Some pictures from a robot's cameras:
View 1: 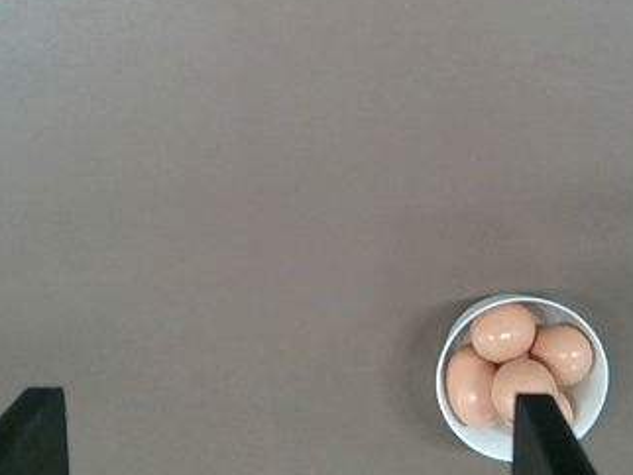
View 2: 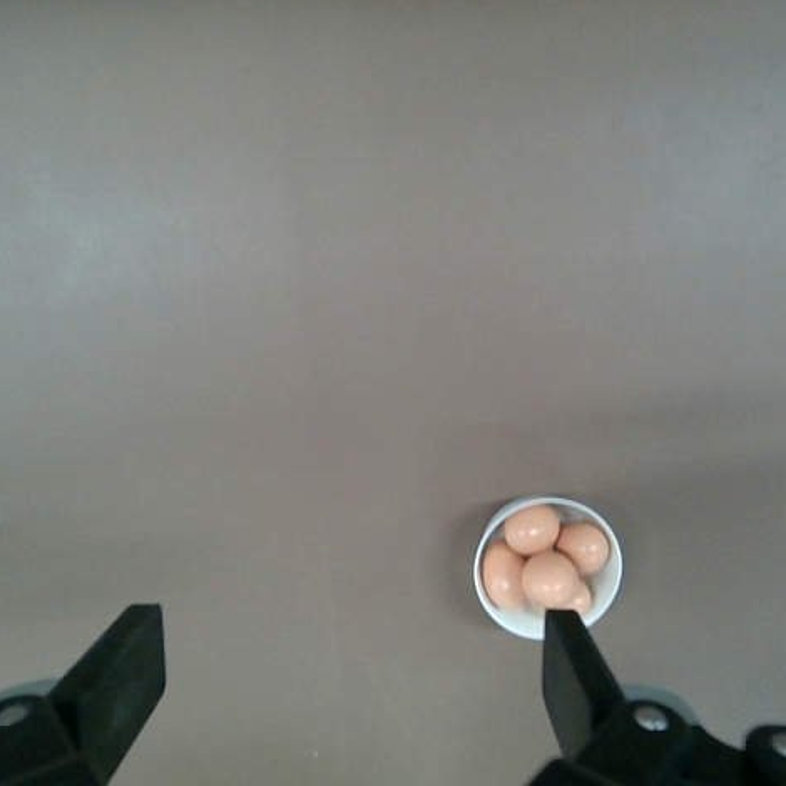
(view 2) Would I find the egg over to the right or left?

right

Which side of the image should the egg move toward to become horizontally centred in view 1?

left

